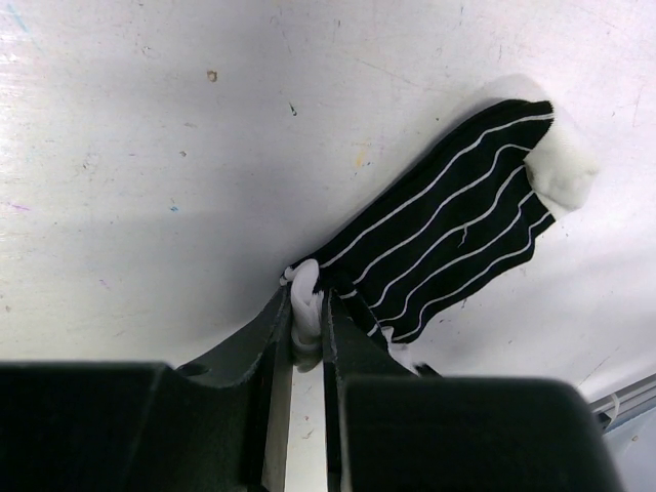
I want the one farther from the camera, the spot at x=131, y=111 or the spot at x=173, y=279. Use a full sentence. Ranking the spot at x=131, y=111 and the spot at x=173, y=279 by depth, the farther comes out as the spot at x=173, y=279.
How far back from the lens is the spot at x=259, y=386? Use a full sentence. In this image, the depth of the spot at x=259, y=386 is roughly 6.0 centimeters.
What's the camera's distance to the spot at x=469, y=346? Use a full sentence. In this image, the depth of the spot at x=469, y=346 is roughly 24.6 centimeters.
How far does the camera sit from the spot at x=212, y=469? Use a full sentence. The spot at x=212, y=469 has a depth from the camera of 4.9 centimeters.
Distance of the spot at x=104, y=108 from the lens? Use a full sentence. The distance from the camera to the spot at x=104, y=108 is 10.1 centimeters.
